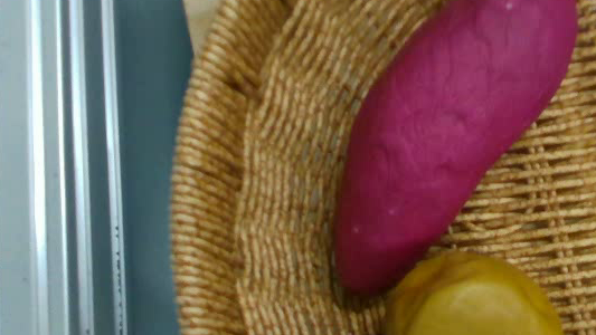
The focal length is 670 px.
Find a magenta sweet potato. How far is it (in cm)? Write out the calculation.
Pixel: (452, 128)
Edge pixels: (381, 75), (493, 164)
Apparent size = √((493 − 381)² + (164 − 75)²) = 143 px
Actual size ≈ 4.3 cm
Depth = focal length × actual size ÷ apparent size = 670 × 4.3 ÷ 143 = 20.1 cm
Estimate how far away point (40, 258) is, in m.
0.311
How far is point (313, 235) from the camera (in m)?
0.232
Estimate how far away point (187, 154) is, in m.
0.209
